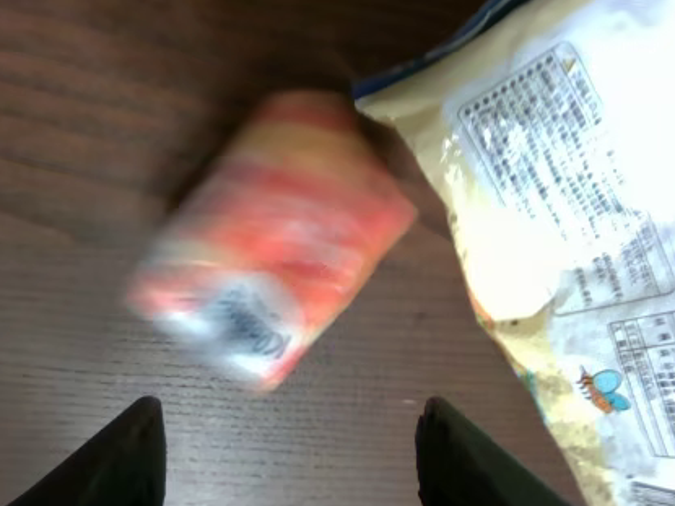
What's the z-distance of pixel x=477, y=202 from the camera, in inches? 6.3 in
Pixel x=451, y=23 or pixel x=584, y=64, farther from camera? pixel x=451, y=23
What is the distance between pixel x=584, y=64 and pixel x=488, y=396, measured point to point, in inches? 5.2 in
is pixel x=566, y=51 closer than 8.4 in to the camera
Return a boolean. true
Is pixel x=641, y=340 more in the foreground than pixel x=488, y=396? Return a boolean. true
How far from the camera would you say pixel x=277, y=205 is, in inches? 5.7 in
